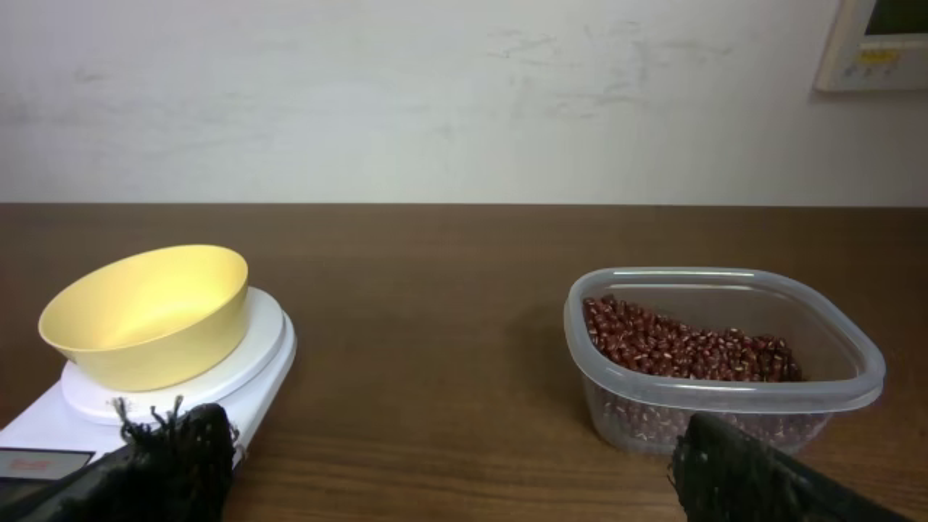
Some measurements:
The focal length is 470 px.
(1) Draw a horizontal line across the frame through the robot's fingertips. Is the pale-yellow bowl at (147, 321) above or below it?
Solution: above
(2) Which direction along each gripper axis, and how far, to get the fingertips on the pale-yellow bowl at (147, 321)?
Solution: left: 231 millimetres, then down: 112 millimetres, then forward: 220 millimetres
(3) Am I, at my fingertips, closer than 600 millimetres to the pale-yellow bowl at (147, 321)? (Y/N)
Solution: Y
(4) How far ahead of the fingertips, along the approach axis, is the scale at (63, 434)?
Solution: 140 millimetres
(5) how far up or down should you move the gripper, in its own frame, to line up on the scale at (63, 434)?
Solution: down: 142 millimetres
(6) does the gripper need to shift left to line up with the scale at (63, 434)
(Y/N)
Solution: Y
